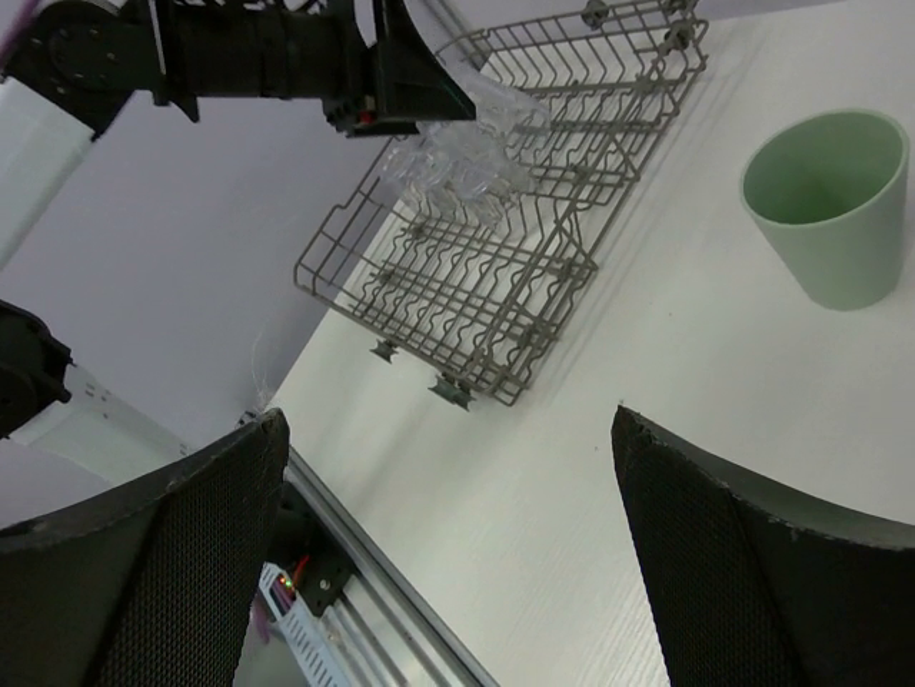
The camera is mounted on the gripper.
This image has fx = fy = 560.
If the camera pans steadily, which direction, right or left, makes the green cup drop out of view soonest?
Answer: left
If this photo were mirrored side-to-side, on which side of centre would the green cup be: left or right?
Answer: left
